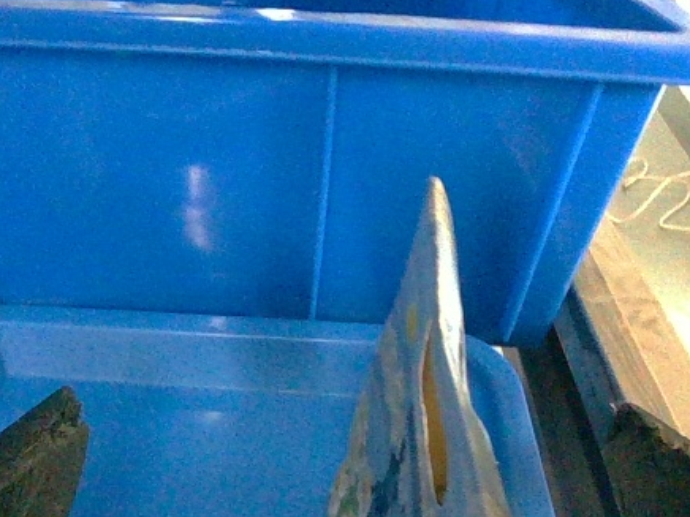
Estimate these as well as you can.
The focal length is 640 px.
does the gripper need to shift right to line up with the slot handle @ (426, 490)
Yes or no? Yes
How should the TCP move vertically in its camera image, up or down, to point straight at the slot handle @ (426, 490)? Down
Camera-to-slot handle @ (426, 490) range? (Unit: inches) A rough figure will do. About 5 in
